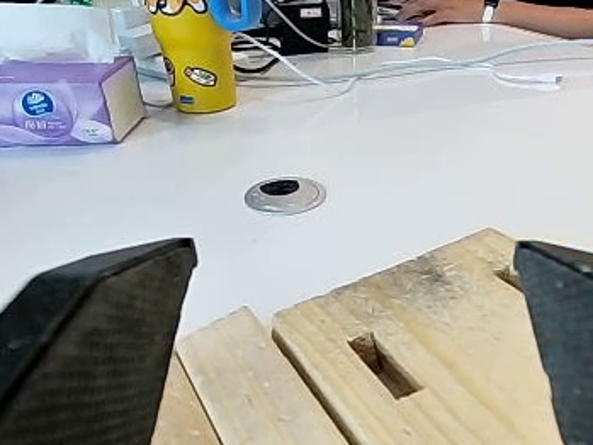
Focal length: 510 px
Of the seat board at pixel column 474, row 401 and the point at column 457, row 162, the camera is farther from the point at column 457, row 162.
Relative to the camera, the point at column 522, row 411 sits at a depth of 0.169 metres.
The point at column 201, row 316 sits 0.263 metres from the camera.
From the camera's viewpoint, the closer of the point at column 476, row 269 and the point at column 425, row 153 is the point at column 476, row 269.
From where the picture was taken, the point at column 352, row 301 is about 0.227 metres away.
